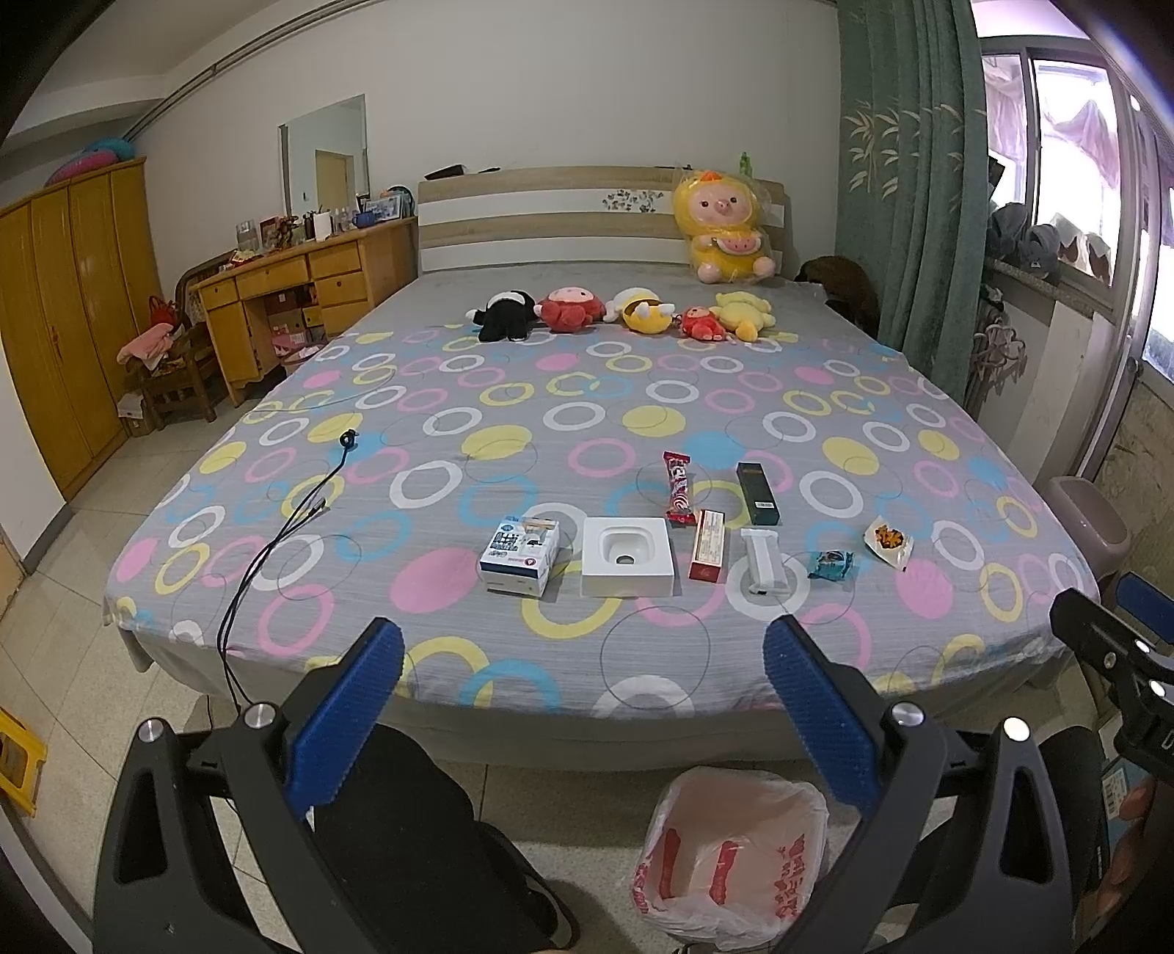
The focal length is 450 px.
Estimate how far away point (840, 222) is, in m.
1.635
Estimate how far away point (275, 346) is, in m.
1.913
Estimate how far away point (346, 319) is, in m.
1.720
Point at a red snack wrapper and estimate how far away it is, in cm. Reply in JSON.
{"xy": [679, 511], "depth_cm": 55.0}
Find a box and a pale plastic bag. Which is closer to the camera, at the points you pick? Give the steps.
Box: pixel (519, 555), depth ≈ 45.4 cm
Pale plastic bag: pixel (768, 836), depth ≈ 50.7 cm
Comparison: 45.4 < 50.7
Answer: box
